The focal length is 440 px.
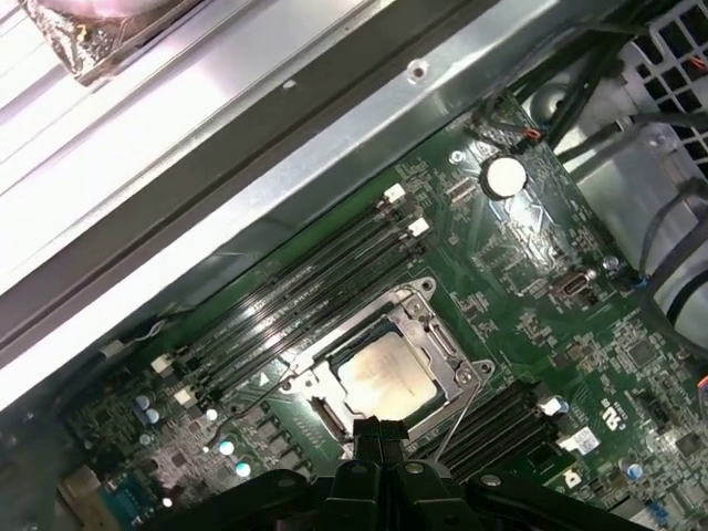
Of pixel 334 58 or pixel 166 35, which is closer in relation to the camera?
pixel 334 58

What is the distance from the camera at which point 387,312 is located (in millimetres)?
236

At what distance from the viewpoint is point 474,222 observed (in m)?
0.24

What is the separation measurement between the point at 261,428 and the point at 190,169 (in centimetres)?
18.5

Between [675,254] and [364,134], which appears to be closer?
[364,134]

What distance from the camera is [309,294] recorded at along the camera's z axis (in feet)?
0.78

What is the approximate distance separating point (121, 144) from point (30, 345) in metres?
0.21

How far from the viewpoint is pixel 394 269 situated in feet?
0.77

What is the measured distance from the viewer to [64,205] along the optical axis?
0.26 m

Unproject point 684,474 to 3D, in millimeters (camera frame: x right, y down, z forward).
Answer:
(186, 114, 244)

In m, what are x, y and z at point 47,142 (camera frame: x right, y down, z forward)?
(-0.185, -0.078, 0.260)

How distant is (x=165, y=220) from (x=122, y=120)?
0.21m

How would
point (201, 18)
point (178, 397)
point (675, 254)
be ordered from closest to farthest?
point (675, 254) → point (178, 397) → point (201, 18)

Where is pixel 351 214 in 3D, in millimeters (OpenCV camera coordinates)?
(-1, -31, 235)

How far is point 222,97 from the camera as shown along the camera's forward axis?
0.26m

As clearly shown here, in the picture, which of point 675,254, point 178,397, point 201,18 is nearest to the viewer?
point 675,254

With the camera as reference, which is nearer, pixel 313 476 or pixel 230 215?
pixel 230 215

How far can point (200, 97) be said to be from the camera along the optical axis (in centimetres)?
25.9

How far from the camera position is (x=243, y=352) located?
24.0cm

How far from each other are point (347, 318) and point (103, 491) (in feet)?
0.54

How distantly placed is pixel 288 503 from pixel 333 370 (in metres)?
0.13

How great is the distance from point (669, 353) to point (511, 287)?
0.10m

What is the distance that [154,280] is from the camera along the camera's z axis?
8.9cm
